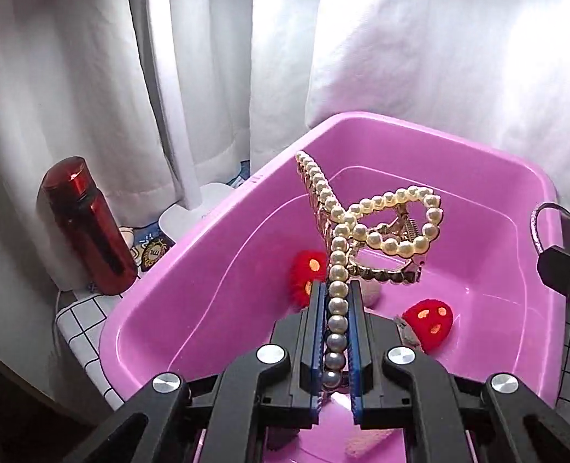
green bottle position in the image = not in this picture
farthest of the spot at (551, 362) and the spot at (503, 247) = spot at (503, 247)
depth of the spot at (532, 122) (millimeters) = 252
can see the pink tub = yes
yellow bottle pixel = can't see any yellow bottle
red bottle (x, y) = (86, 227)
